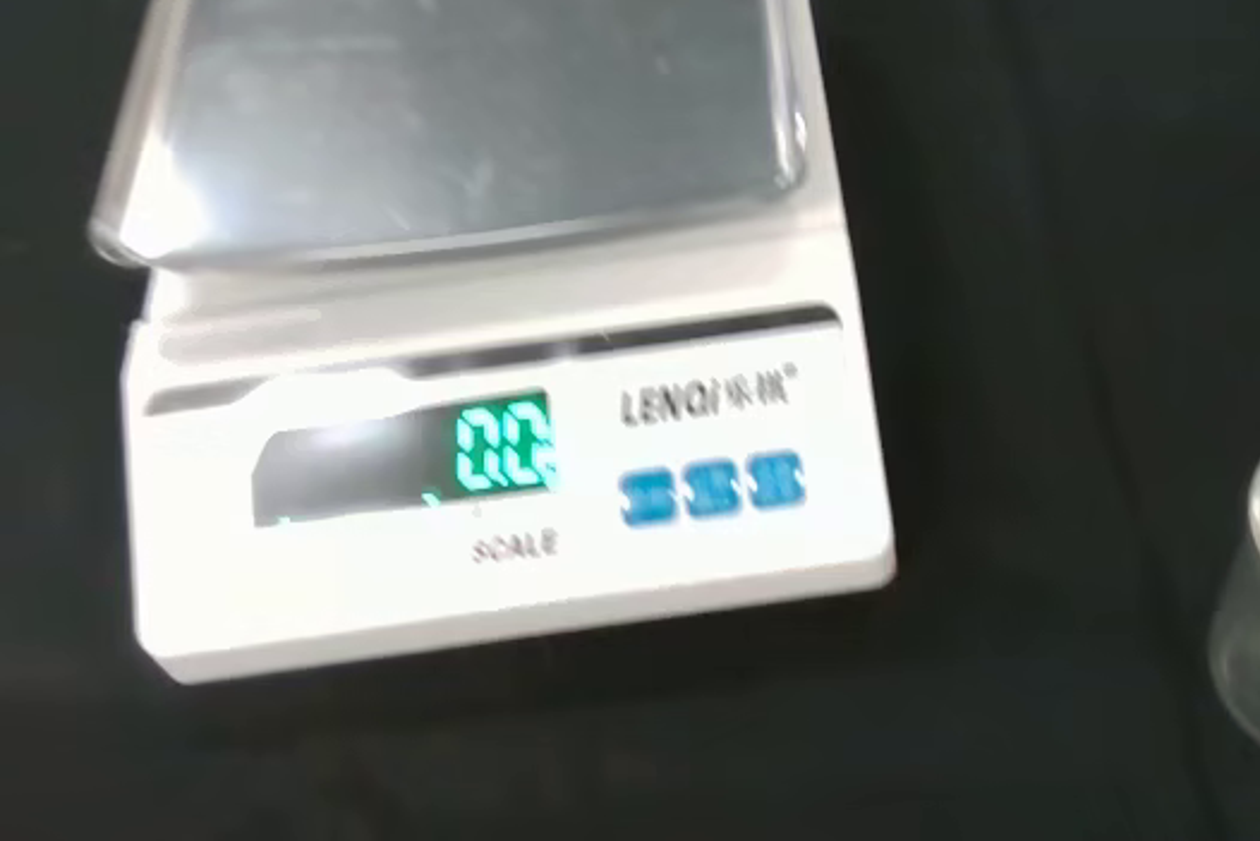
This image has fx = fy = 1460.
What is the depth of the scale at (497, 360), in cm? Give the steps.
Real span ≈ 18.2 cm
Edge pixels: (149, 285), (837, 189)
Span in pixels = √((837 - 149)² + (285 - 189)²) = 695 px
Distance = focal length · real span / span in pixels = 1460 · 18.2 / 695 = 38.2 cm
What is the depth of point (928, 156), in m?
0.466
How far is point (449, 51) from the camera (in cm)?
41.4
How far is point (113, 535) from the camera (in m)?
0.405
